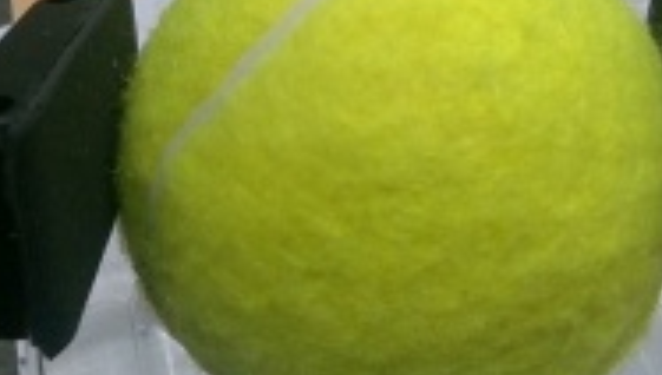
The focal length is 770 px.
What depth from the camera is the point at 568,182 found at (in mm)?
80

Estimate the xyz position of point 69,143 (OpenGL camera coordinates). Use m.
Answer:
(-0.029, 0.005, -0.086)

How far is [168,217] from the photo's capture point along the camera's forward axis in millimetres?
89

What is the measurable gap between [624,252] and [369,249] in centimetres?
2.9

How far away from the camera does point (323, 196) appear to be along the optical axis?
0.08m

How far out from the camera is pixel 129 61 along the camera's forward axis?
0.341 ft

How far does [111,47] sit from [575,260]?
0.06 m

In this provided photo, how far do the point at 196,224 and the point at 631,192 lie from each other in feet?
0.16

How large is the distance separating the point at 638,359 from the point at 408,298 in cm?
15.1

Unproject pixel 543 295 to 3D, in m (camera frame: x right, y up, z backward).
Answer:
(0.022, -0.011, -0.082)

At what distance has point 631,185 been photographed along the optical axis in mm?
84

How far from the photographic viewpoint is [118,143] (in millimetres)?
100

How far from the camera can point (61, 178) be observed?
0.277ft

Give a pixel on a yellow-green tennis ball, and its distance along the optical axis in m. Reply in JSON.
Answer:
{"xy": [398, 168], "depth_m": 0.077}

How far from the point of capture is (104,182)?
97 mm
